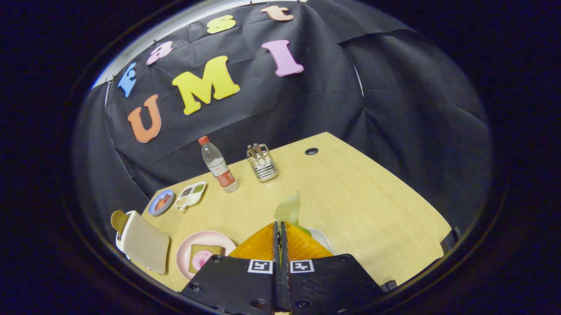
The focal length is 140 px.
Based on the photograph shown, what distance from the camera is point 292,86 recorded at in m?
0.687

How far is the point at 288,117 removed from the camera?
2.537 feet

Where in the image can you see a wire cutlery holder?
(262, 164)

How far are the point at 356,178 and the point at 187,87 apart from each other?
3.145 feet

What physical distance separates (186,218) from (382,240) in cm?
58.7

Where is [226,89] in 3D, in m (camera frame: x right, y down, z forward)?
(-0.321, -0.454, 0.632)

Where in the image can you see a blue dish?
[160,202]

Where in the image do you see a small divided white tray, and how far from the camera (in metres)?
(191, 194), 0.486 metres

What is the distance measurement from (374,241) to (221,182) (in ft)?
1.536

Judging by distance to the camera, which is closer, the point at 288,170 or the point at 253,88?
the point at 288,170

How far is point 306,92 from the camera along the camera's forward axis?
715 millimetres

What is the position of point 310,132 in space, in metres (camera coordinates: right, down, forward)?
(0.159, -0.200, 0.841)

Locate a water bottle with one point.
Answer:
[218, 165]

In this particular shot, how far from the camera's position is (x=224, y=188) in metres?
0.456

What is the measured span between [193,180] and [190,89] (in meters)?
0.609

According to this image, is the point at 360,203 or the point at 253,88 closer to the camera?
the point at 360,203

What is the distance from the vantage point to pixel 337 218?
0.262 meters

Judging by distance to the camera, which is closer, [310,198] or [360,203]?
[360,203]

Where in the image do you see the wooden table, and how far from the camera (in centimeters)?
(360, 205), 26.7 centimeters

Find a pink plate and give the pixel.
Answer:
(186, 250)

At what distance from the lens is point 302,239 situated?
0.328 feet

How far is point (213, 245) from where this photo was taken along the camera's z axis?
241mm

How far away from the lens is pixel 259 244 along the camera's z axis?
3.62 inches
